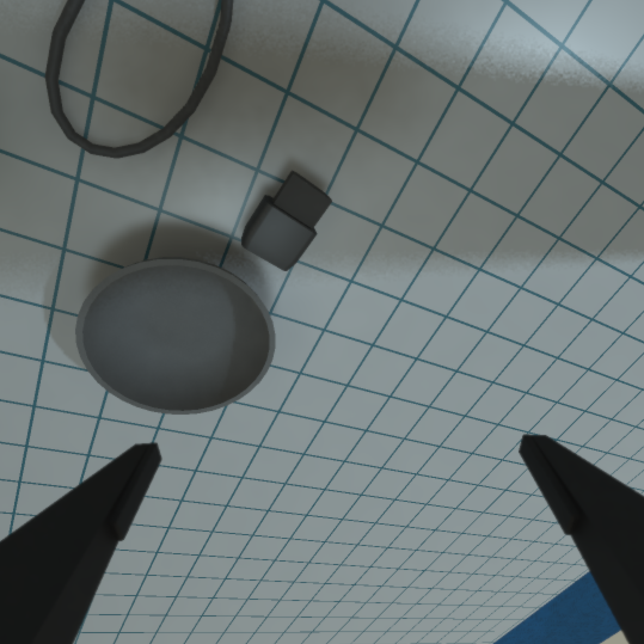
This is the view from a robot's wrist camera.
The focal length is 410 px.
**What is the depth value of the bowl @ [176, 336]?
1) 22 cm
2) 13 cm**
1

**What is the depth value of the spot at pixel [240, 139]?
1) 18 cm
2) 35 cm
3) 68 cm**
1

**What is the depth value of the spot at pixel [8, 366]?
1) 5 cm
2) 22 cm
3) 43 cm
4) 11 cm**
2

**What is the depth value of the plug @ [286, 222]?
1) 10 cm
2) 19 cm**
2

**What is the depth value of the spot at pixel [519, 405]?
1) 4 cm
2) 15 cm
3) 31 cm
4) 7 cm**
3

**What is the depth value of the spot at pixel [49, 94]?
1) 29 cm
2) 15 cm
3) 54 cm
4) 101 cm**
2

**How far back from the lens is the spot at pixel [354, 314]?
1) 24 cm
2) 16 cm**
1

